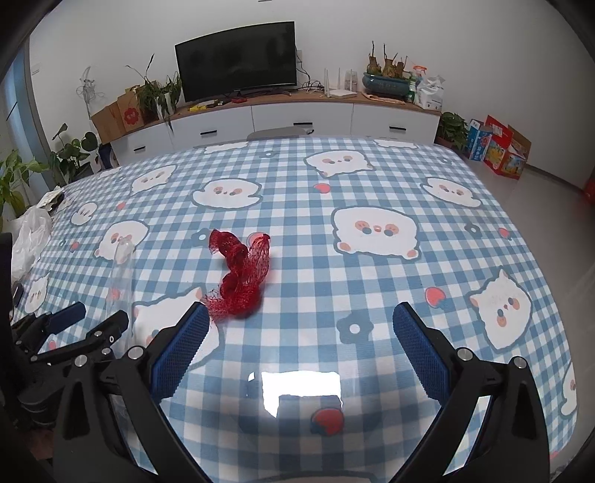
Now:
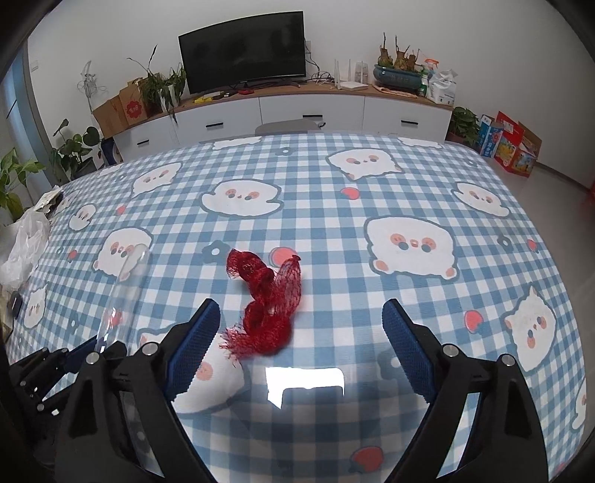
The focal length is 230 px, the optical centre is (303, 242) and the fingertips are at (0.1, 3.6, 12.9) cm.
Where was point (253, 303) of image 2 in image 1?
[229, 274]
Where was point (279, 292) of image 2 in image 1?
[251, 265]
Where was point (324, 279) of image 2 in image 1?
[292, 257]
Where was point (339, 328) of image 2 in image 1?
[303, 297]
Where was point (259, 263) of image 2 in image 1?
[235, 241]
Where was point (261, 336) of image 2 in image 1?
[234, 299]
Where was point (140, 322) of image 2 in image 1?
[135, 296]
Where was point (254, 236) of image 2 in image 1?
[235, 224]
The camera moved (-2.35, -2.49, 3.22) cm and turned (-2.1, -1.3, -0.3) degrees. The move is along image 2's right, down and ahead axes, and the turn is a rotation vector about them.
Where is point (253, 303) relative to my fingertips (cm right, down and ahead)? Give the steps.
Match in image 1: (229, 274)
Lens distortion: small
Without the rotation = (229, 274) rotated by (2.1, 1.3, 0.3) degrees = (235, 265)
Disparity in y = 265 - 303 = -38 px
Pixels from centre = 265 - 242 = 23 px
Depth = (focal length · move down - pixels from centre · move ahead) / disparity = (230 · (-2.49) - 23 · 3.22) / (-38) = (-572.7 - 74.06) / (-38) = -646.76 / (-38) = 17.0 cm
Right of the camera ≈ -3.9 cm
Down from the camera ≈ 4.7 cm
From the fingertips = (right, down, depth) - fingertips = (-3.9, 4.7, 17.0) - (0.1, 3.6, 12.9) = (-4.0, 1.1, 4.1) cm
Between the fingers? no
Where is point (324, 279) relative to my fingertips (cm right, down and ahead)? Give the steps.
Match in image 1: (292, 257)
Lens distortion: small
Without the rotation = (292, 257) rotated by (2.1, 1.3, 0.3) degrees = (297, 248)
Disparity in y = 248 - 279 = -31 px
Pixels from centre = 248 - 242 = 6 px
Depth = (focal length · move down - pixels from centre · move ahead) / disparity = (230 · (-2.49) - 6 · 3.22) / (-31) = (-572.7 - 19.32) / (-31) = -592.02 / (-31) = 19.1 cm
Right of the camera = (x - centre x) · depth / focal length = (324 - 303) · 19.1 / 230 = 1.7 cm
Down from the camera = (y - centre y) · depth / focal length = (279 - 242) · 19.1 / 230 = 3.1 cm
From the fingertips = (right, down, depth) - fingertips = (1.7, 3.1, 19.1) - (0.1, 3.6, 12.9) = (1.6, -0.5, 6.2) cm
Between the fingers? no
